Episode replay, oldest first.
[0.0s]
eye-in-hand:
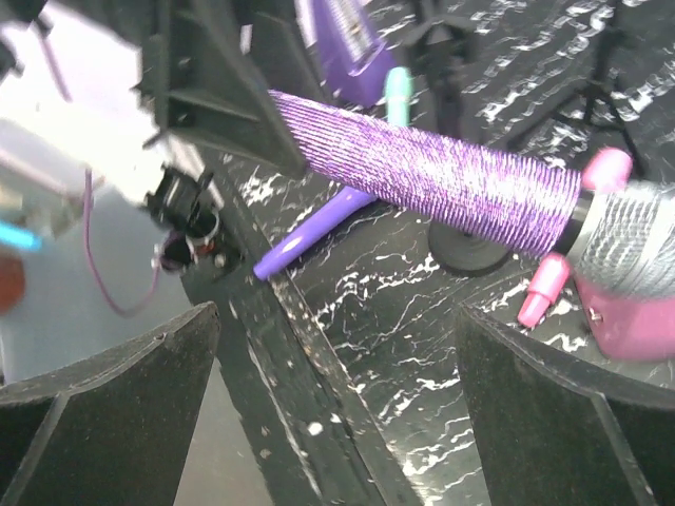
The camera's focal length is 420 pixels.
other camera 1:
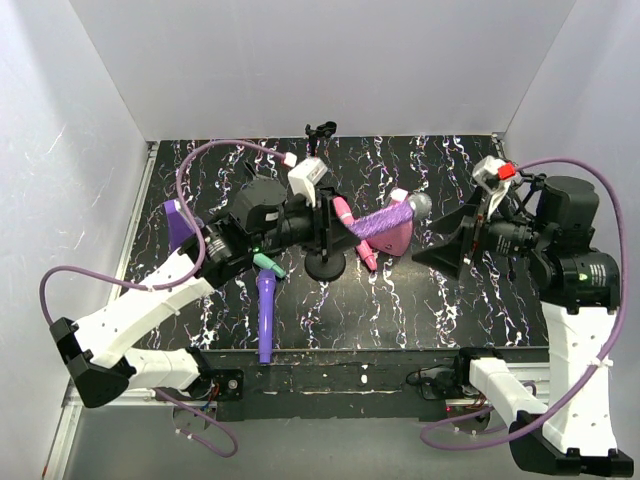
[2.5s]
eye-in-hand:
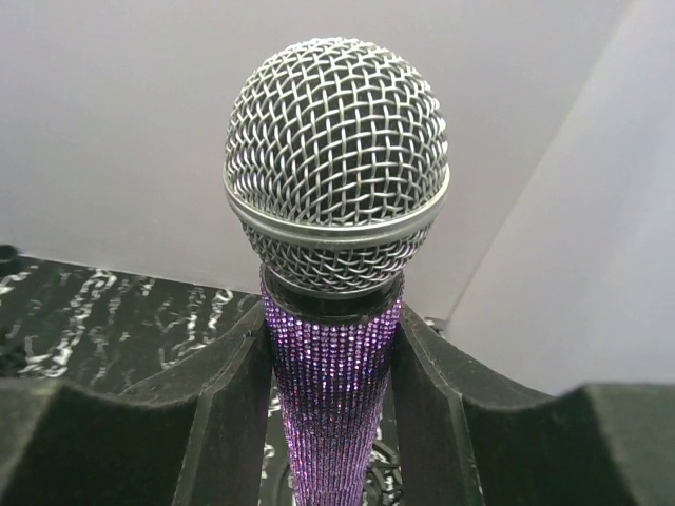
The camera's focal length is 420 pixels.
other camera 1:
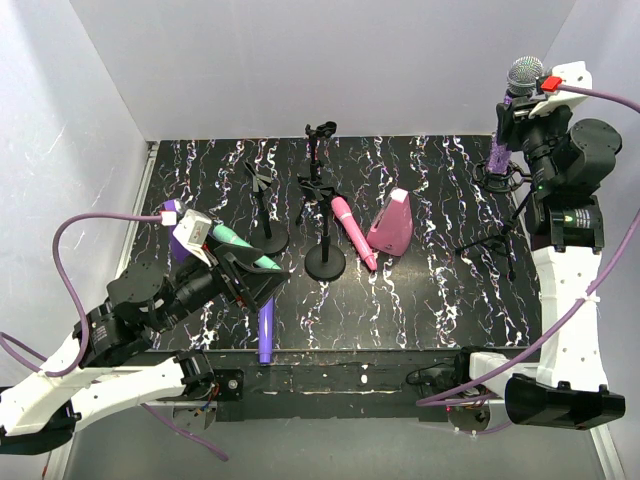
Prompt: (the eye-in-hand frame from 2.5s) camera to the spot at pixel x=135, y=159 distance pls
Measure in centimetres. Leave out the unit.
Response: 59.8

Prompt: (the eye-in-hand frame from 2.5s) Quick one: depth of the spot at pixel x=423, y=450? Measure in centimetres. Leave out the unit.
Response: 9.2

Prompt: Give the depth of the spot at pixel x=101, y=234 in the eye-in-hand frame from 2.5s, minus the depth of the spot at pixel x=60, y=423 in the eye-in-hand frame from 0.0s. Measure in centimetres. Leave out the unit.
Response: 63.0

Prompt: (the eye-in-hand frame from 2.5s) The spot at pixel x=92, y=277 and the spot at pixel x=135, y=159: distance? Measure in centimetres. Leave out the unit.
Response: 25.5

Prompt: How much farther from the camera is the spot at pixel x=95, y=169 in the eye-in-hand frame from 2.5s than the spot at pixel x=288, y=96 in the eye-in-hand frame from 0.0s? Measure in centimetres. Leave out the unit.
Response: 38.7

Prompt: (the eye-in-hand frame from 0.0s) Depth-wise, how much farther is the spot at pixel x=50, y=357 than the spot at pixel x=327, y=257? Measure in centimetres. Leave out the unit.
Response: 11.0

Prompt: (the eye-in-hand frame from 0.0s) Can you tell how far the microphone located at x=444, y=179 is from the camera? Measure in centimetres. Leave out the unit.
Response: 19.4

